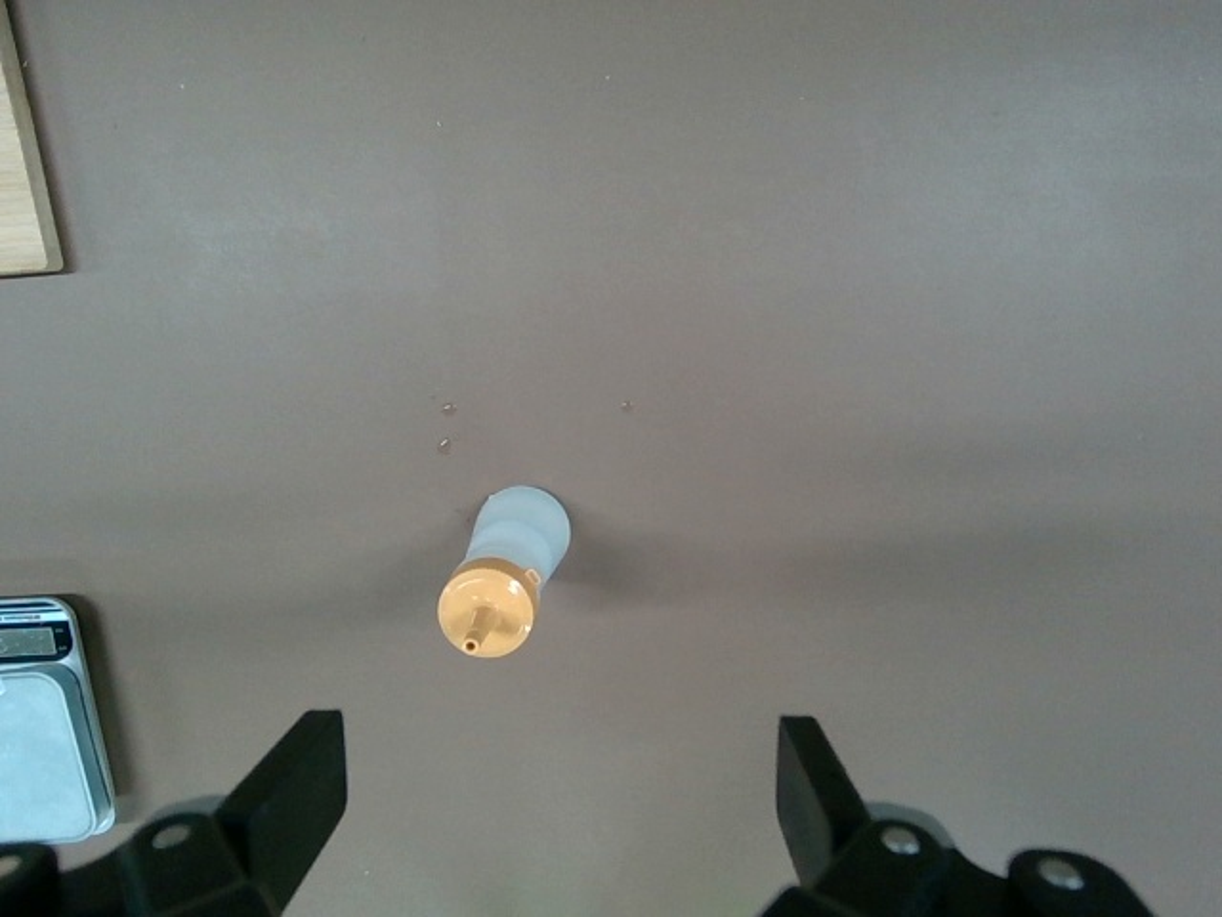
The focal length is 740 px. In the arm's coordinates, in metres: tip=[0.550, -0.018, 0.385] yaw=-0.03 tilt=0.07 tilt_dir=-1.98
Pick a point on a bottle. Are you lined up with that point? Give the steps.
Bottle: at (520, 539)
Where the gripper would land: (608, 449)
Gap right in the image ~ -0.054 m
Gap up in the image ~ -0.041 m
Image right, in the arm's axes = (cos(yaw), sin(yaw)) = (cos(-0.03), sin(-0.03)) = (1.000, -0.030)
Image up, in the arm's axes = (-sin(yaw), cos(yaw)) = (0.030, 1.000)
Move = gap right * image right + gap up * image up = -0.054 * (1.000, -0.030) + (-0.041) * (0.030, 1.000) = (-0.055, -0.039) m
New position = tip + move = (0.550, -0.018) + (-0.055, -0.039) = (0.495, -0.057) m
Length of the move = sqrt((-0.055)**2 + (-0.039)**2) = 0.067 m
Lined up (within 0.02 m)? 0.067 >= 0.02, so no
